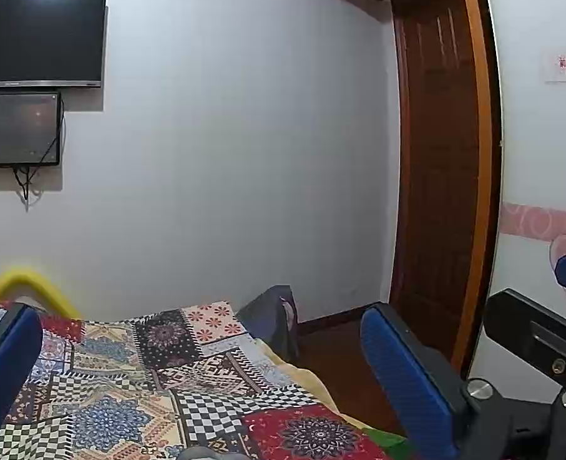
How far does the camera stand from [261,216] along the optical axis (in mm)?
1883

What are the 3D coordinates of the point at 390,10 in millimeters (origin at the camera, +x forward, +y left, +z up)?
(2125, -763, 1371)

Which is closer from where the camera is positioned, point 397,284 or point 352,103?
point 352,103

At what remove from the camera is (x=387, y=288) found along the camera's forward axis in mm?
2449

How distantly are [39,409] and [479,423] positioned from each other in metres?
0.706

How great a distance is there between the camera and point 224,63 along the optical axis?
165.4cm

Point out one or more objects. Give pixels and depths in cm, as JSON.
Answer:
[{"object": "smaller screen", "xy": [12, 130], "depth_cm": 113.9}]

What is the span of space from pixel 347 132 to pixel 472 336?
132.0cm

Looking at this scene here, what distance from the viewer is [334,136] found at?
6.803 feet

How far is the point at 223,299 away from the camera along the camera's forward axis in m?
1.839

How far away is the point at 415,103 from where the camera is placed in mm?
2078

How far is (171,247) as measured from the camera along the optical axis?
5.416 feet

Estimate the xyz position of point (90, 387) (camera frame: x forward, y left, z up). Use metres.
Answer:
(0.625, 0.351, -0.313)

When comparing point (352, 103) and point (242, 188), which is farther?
point (352, 103)

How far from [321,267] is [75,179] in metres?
1.373

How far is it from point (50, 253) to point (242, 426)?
1229mm

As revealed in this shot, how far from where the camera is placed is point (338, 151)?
6.897ft
